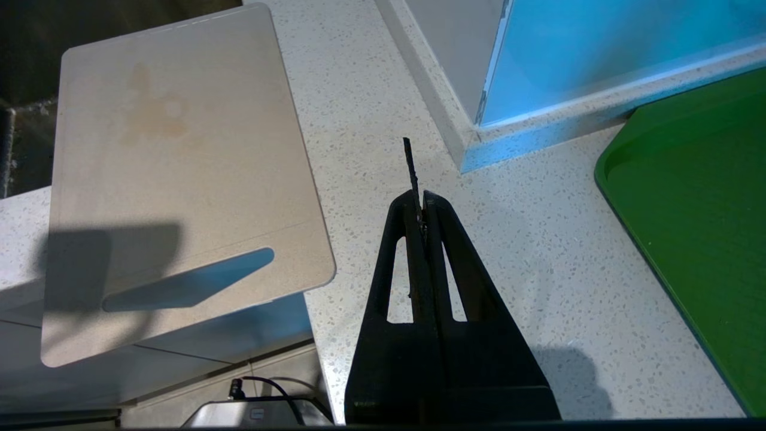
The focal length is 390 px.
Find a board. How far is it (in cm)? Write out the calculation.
Location: (173, 167)
Endpoints: (50, 211), (304, 145)
Apparent span = √((304 − 50)² + (211 − 145)²) = 262 px
Actual span ≈ 25.0 cm
Distance = focal length × actual span / apparent span = 390 × 25.0 / 262 = 37.2 cm
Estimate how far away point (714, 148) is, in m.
0.38
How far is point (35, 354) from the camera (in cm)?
49.4
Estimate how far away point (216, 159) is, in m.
0.39
